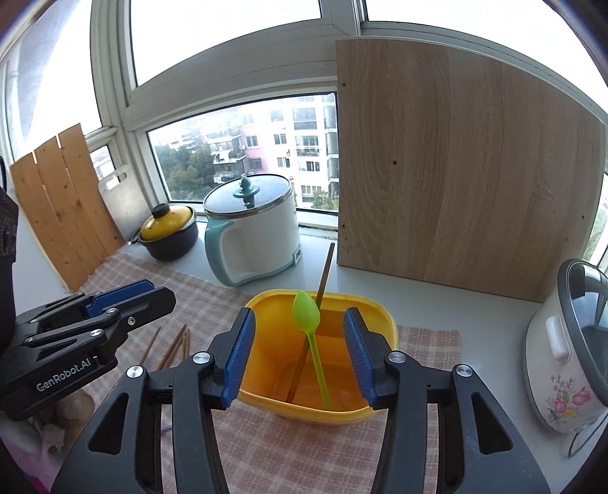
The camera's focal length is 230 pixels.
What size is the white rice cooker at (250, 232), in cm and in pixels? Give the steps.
Real span ≈ 18.6 cm
Edges: (242, 177), (257, 278)
Apparent span = √((257 − 242)² + (278 − 177)²) = 102 px
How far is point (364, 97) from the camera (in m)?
0.283
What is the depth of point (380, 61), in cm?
24.0
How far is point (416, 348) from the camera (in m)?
0.292
